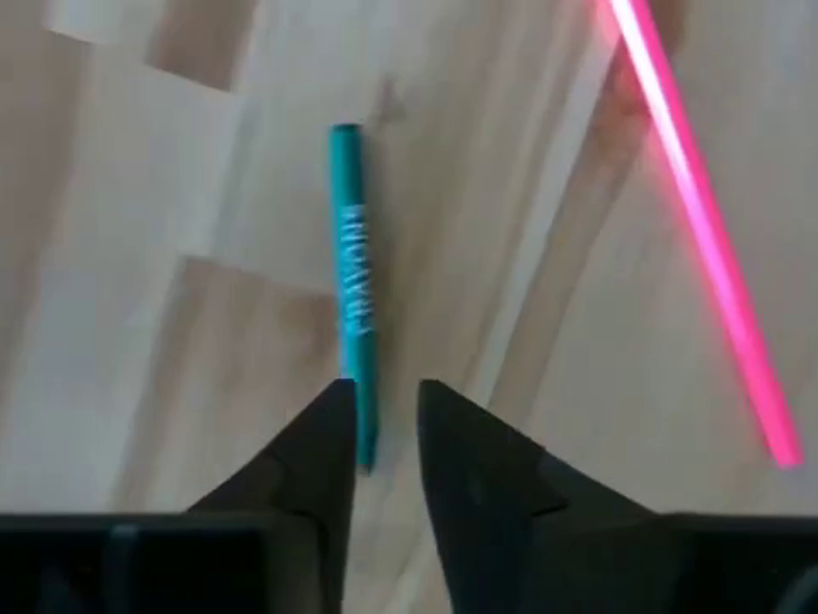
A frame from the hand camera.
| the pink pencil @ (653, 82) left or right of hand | Right |
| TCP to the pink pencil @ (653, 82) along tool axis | 5.4 centimeters |
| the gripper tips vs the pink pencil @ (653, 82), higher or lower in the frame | Lower |
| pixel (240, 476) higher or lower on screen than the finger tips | Lower |
